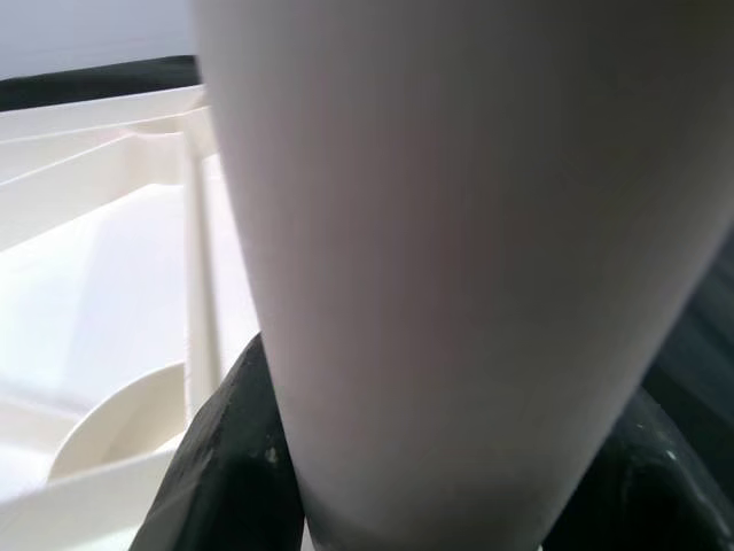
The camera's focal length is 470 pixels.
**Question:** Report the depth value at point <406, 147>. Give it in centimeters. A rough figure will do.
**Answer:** 4 centimeters

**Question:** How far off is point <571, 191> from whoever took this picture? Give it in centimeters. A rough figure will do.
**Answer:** 4 centimeters

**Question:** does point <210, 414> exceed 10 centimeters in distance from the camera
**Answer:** no

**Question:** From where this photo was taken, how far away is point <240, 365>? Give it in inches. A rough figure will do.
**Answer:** 3 inches

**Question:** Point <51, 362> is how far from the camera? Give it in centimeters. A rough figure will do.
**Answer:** 17 centimeters

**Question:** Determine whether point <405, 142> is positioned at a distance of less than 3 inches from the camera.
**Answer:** yes

